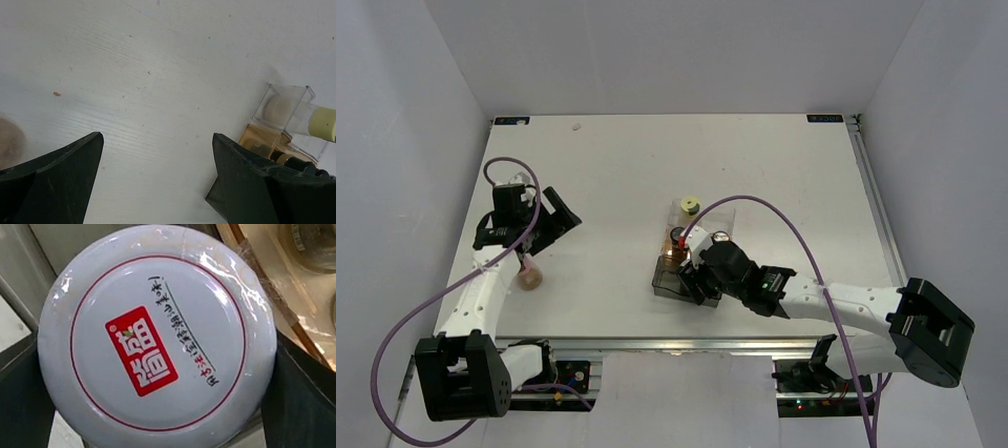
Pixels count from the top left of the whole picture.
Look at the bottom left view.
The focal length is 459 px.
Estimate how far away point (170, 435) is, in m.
0.116
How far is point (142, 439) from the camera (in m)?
0.116
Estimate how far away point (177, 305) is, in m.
0.116
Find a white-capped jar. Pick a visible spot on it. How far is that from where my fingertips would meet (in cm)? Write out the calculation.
Where the fingertips would meet: pixel (160, 338), depth ≈ 14.9 cm
White-capped jar: pixel (158, 344), depth ≈ 11.6 cm
Forward = object depth - fingertip depth = 11.6 - 14.9 = -3.3 cm
Right of the fingertips ≈ 0.1 cm
Down from the fingertips ≈ -0.2 cm
Straight-line distance = sqrt(forward^2 + right^2 + down^2) = sqrt((-3.3)^2 + 0.1^2 + (-0.2)^2) = 3.3 cm
